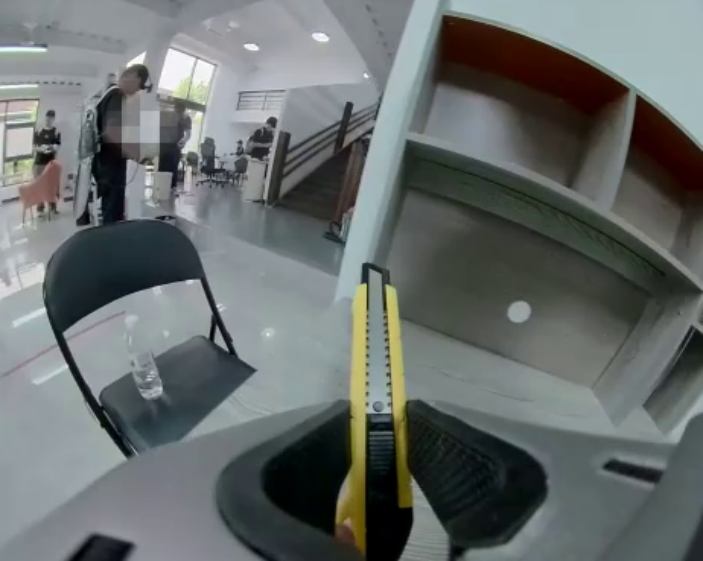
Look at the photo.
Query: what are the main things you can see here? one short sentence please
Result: a yellow and black utility knife in a gripper, a black chair with a plastic bottle on it, an empty shelf unit, some stairs and a few people.
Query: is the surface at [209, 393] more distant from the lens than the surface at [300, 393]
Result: yes
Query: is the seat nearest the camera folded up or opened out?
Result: opened out
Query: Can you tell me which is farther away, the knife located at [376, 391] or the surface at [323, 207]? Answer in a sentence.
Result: The surface at [323, 207] is the more distant one.
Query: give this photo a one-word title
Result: workspace
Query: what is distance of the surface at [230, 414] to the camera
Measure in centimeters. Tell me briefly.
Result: Roughly 21.9 cm from the viewpoint.
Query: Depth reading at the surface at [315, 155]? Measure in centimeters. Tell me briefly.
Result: Approximately 448.0 cm.
